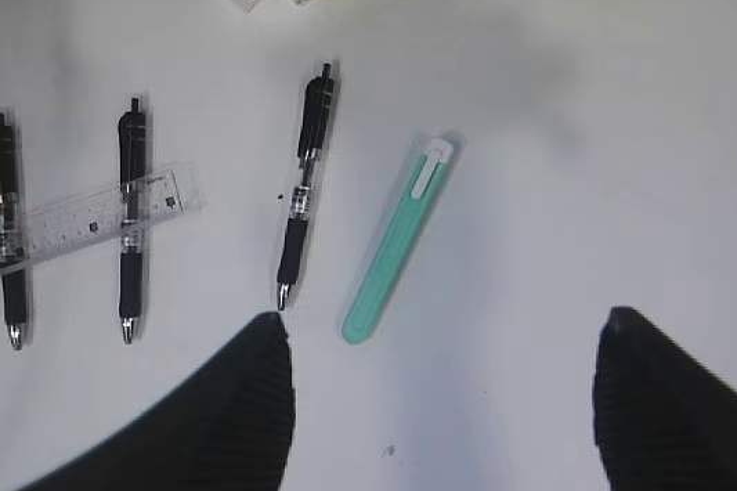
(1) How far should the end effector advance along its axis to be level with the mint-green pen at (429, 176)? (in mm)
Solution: Roughly 251 mm ahead of the tips.
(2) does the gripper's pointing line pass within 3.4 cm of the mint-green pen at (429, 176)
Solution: Nope.
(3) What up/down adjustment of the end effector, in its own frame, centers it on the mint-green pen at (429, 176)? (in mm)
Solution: Go 79 mm down.
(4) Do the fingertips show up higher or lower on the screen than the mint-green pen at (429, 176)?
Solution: In the camera image, the fingertips appear lower than the mint-green pen at (429, 176).
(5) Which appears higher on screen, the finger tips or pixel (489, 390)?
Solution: The finger tips are higher in the image.
